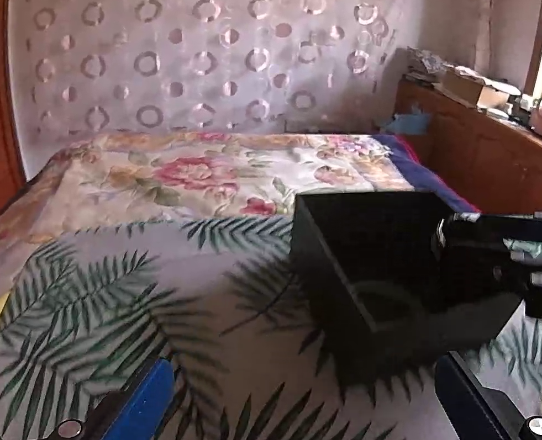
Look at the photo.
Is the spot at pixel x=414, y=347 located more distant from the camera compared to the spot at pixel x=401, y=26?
No
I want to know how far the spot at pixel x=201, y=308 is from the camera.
22.5 cm
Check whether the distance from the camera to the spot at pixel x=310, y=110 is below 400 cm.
Yes
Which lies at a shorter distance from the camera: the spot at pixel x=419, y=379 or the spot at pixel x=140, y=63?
The spot at pixel x=419, y=379
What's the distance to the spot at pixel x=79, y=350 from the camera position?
18.5 cm
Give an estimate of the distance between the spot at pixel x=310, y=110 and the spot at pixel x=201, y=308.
201.9 cm
